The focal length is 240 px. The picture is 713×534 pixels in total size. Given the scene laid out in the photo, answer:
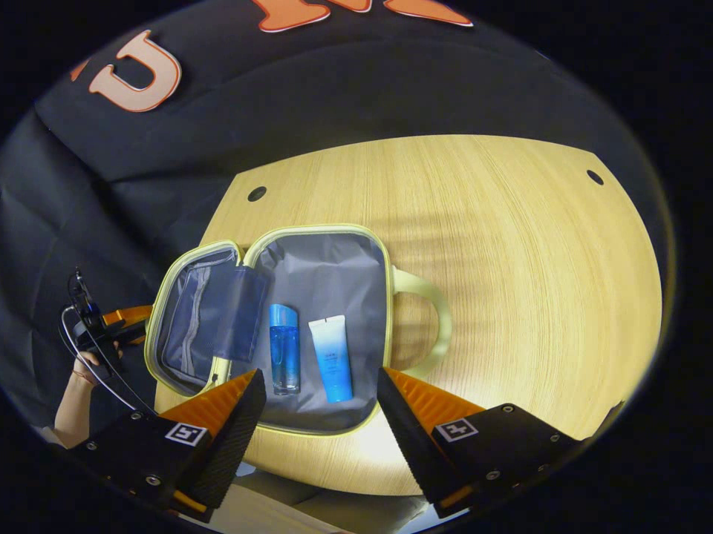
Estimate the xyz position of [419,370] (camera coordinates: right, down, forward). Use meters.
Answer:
(0.084, 0.145, 0.268)

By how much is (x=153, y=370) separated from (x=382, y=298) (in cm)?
40.3

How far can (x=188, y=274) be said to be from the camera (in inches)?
16.15

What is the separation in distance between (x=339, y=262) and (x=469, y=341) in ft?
0.726

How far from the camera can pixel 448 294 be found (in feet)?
1.022

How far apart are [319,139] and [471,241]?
0.423 meters

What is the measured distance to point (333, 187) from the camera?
0.478 m

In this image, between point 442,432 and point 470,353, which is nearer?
point 442,432

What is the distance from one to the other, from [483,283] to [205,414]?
342mm

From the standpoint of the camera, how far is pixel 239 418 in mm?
79

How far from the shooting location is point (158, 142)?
14.82 inches

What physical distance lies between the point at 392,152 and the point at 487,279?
375 mm

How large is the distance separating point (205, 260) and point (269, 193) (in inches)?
9.43

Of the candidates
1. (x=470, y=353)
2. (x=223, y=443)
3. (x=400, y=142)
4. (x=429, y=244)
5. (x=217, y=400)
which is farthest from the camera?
(x=400, y=142)

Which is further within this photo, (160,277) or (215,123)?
(160,277)

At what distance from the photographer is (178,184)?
0.536 m

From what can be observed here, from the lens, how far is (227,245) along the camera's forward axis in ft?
1.265

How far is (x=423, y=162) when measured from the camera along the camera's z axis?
44.6cm

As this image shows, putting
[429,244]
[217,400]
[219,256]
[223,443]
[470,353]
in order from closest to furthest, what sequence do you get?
[223,443]
[217,400]
[470,353]
[429,244]
[219,256]

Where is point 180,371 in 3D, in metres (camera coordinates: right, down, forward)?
(-0.289, 0.204, 0.285)

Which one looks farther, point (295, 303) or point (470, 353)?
point (295, 303)

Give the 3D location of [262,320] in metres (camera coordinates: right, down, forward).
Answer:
(-0.138, 0.092, 0.327)

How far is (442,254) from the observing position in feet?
1.124
